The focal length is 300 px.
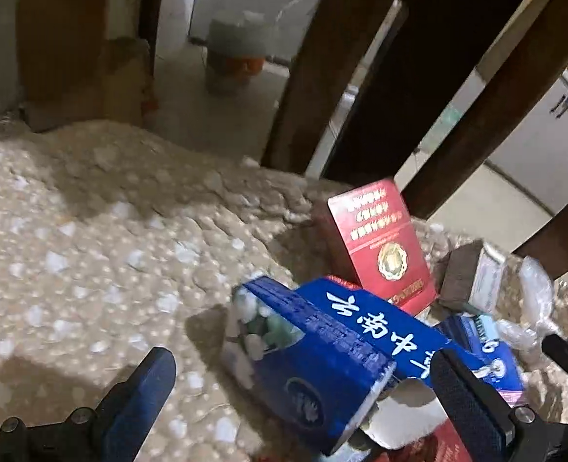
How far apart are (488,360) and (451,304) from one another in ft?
0.176

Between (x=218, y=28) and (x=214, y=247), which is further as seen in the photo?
(x=218, y=28)

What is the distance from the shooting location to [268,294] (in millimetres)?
121

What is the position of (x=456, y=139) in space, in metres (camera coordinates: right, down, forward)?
(0.106, -0.060, 0.160)

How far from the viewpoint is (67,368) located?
12.0 cm

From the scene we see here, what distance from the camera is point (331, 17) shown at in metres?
0.110

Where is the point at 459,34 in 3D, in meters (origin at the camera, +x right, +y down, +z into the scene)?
(0.100, -0.121, 0.128)

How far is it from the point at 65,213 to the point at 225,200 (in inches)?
4.77

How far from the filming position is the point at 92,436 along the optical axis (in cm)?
5.2

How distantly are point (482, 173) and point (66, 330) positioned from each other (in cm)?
167.3

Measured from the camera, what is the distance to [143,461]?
0.103m

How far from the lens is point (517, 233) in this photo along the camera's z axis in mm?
1120

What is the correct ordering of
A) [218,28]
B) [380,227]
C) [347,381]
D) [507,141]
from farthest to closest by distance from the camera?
[507,141]
[218,28]
[380,227]
[347,381]

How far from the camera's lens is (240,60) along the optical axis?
0.947 m

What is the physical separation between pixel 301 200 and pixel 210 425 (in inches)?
5.68

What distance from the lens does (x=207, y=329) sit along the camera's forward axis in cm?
15.7

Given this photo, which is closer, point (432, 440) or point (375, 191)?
point (432, 440)
